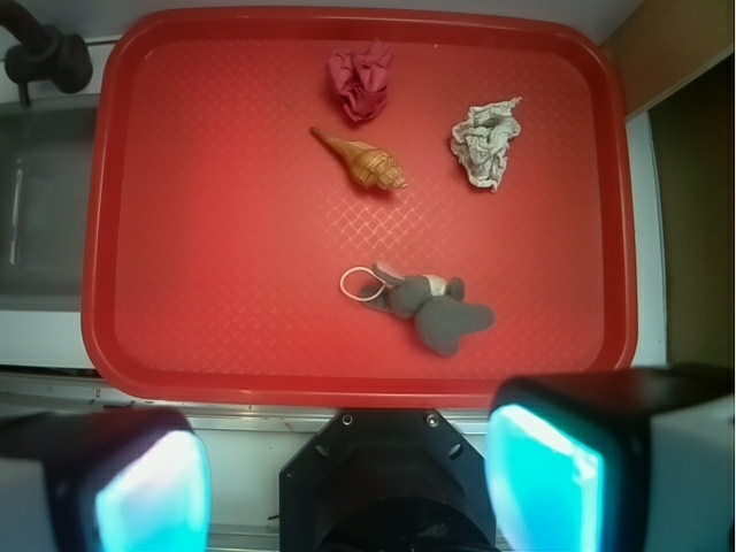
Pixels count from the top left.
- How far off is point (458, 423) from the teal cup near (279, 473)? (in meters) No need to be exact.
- not in the image
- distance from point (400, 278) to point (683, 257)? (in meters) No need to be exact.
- roughly 0.22 m
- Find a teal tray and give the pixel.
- not found
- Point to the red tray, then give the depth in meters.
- (104, 322), 0.26 m
